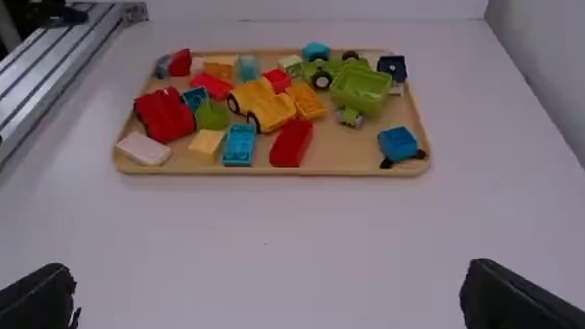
To move the red car toward the middle of the image, do I slide it right or left? right
Would rotating the camera to the right push the red car further from the centre of view? yes
